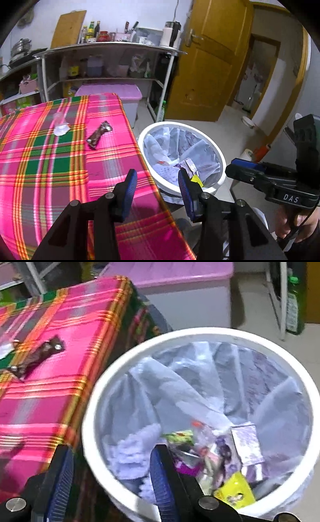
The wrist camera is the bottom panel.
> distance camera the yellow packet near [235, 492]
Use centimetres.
26.9
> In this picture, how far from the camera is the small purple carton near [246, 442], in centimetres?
29.7
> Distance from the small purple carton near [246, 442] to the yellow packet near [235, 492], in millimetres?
59
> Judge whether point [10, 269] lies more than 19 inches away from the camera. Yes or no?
Yes.
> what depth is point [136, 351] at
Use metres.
0.327
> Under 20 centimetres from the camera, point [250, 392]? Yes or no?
No.
